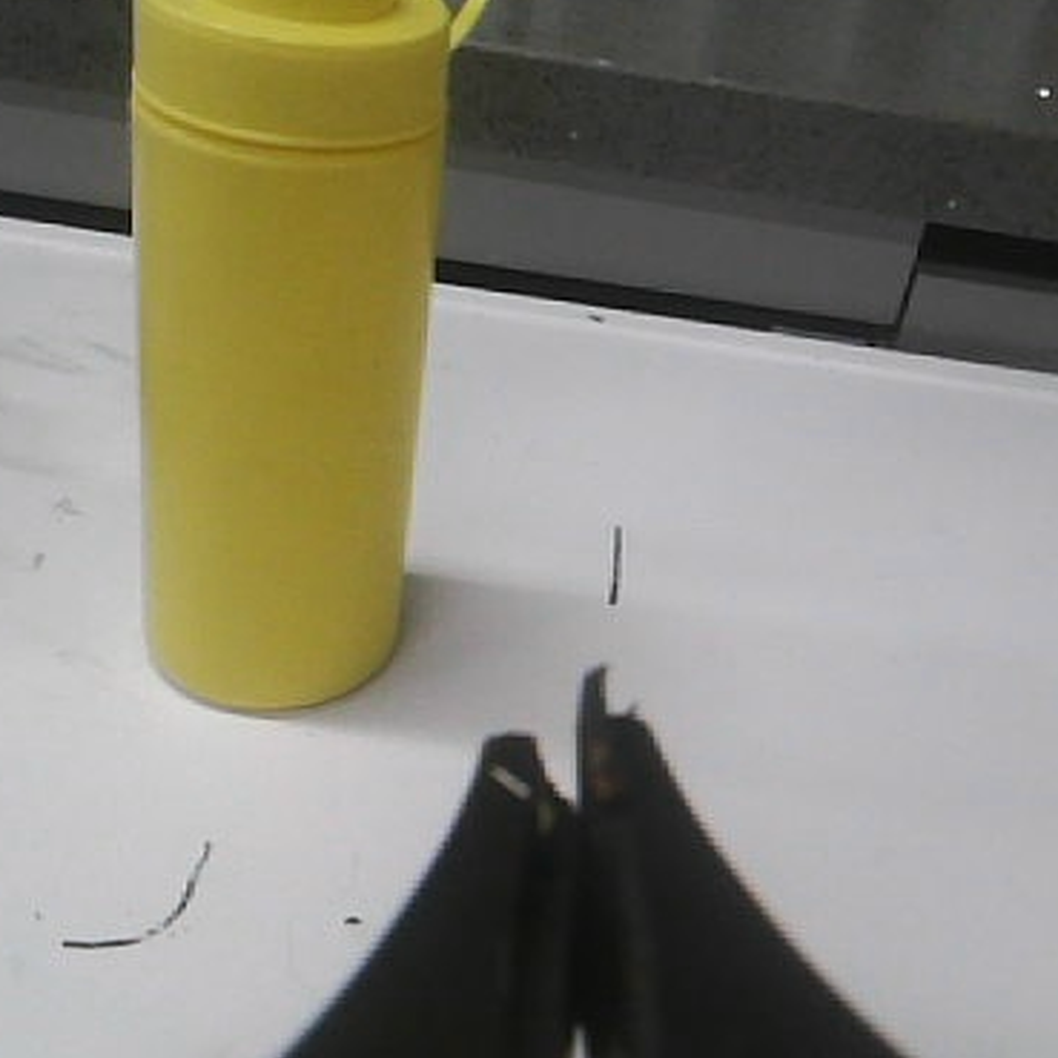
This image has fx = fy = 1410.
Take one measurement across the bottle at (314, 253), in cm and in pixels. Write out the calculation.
Real size ~ 5.9 cm
Edges: (140, 249), (432, 257)
Size in the image = sqrt((432 - 140)**2 + (257 - 249)**2) = 292 px
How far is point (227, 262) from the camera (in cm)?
26.9
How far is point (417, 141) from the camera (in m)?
0.277
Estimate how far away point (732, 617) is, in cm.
39.4
